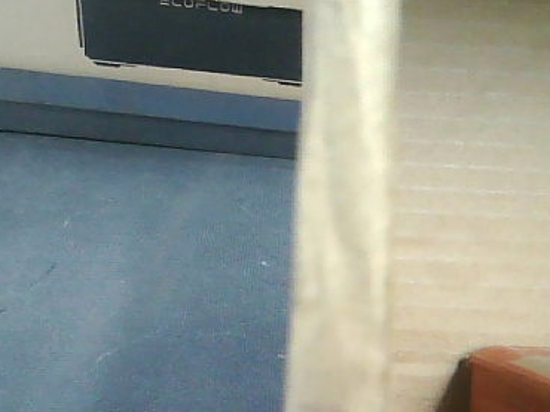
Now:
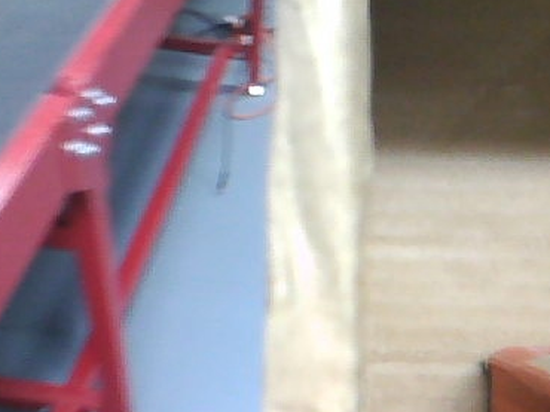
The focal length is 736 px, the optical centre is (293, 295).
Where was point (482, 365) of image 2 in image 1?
[461, 364]
